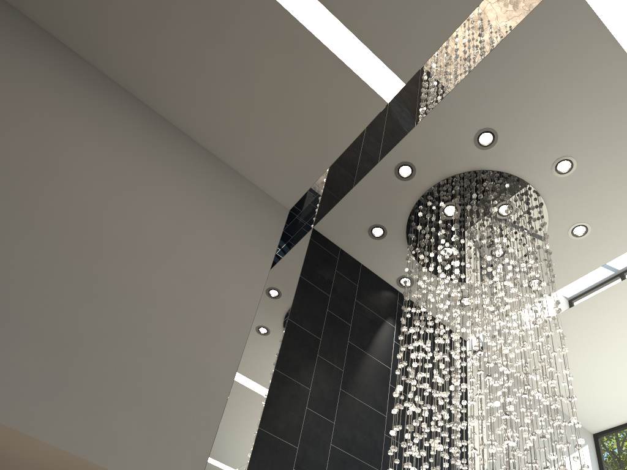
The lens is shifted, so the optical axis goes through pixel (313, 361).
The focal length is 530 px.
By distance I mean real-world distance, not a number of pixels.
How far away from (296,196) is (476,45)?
1987 millimetres

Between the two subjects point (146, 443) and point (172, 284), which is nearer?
point (146, 443)

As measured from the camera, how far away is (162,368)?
3.63 m

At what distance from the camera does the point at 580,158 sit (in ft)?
14.3

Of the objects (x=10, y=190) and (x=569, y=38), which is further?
(x=569, y=38)

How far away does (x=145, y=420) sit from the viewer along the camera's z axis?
3.39 metres

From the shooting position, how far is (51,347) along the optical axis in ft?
10.6

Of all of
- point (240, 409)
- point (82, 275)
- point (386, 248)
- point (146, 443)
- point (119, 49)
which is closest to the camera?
point (146, 443)

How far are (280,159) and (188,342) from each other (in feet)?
6.82

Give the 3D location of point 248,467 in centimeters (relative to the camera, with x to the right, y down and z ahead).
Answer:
(-46, 74, 371)

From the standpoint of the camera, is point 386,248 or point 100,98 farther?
point 386,248

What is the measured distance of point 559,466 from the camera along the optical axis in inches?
136

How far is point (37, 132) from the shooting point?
383cm

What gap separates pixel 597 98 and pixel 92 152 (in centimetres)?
387

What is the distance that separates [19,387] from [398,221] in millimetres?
3628

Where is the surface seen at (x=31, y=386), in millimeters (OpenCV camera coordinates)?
(-1630, 143, 3052)

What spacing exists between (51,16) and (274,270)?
265 centimetres

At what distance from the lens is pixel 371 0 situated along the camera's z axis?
3.75 metres

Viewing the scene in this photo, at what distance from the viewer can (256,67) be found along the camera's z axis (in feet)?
13.9

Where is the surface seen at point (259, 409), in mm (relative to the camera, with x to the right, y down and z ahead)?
(-409, 357, 3983)

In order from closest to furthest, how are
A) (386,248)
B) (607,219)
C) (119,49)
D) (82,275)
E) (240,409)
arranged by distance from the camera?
(82,275) → (240,409) → (119,49) → (607,219) → (386,248)

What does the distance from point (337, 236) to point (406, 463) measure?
2.72 metres

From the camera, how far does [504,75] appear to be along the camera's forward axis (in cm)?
399
